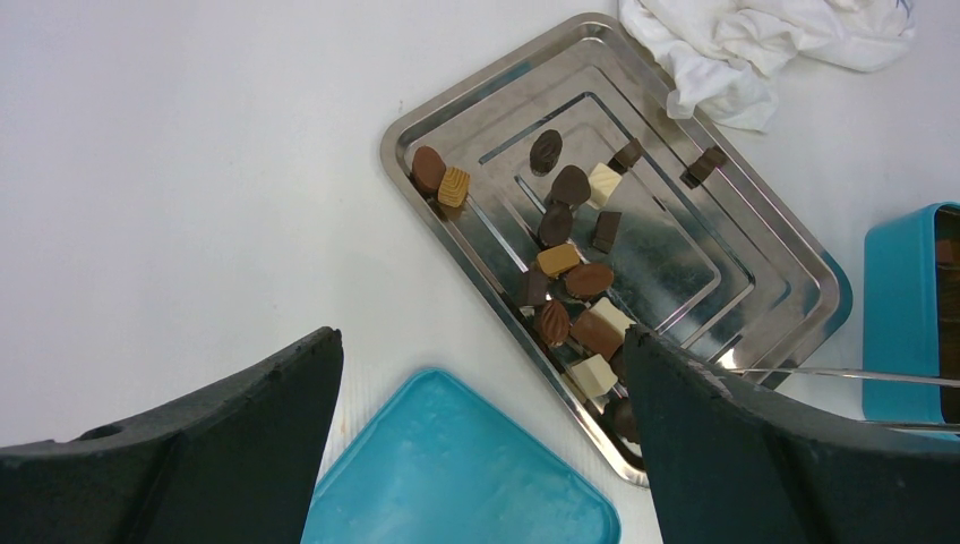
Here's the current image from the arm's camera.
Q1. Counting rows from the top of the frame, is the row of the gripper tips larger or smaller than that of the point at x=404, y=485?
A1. The row number is smaller for the gripper tips.

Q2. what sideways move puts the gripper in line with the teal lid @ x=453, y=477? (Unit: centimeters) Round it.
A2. Roughly 2 cm left.

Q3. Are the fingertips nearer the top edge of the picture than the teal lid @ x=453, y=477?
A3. Yes.

